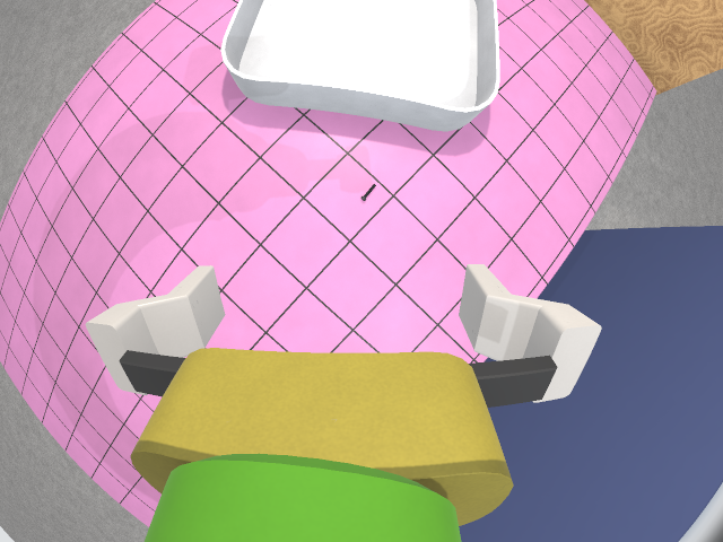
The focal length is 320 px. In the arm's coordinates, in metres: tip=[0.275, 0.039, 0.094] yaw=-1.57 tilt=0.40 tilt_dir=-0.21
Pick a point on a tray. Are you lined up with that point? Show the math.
Tray: at (368, 55)
Spot straight below the gripper: (336, 267)
Error right in the picture ≈ 0.031 m
Error up in the picture ≈ 0.207 m
Picture right, in the arm's axes = (cos(yaw), sin(yaw)) = (cos(-1.57), sin(-1.57)) = (0.001, -1.000)
Picture up, in the arm's axes = (-sin(yaw), cos(yaw)) = (1.000, 0.001)
Move = error right * picture right + error up * picture up = 0.031 * (0.001, -1.000) + 0.207 * (1.000, 0.001) = (0.207, -0.031) m
Goal = tip + move = (0.275, 0.039) + (0.207, -0.031) = (0.482, 0.008) m
Length of the move = sqrt(0.207^2 + (-0.031)^2) = 0.209 m
Lined up (within 0.02 m)? 0.209 >= 0.02, so no
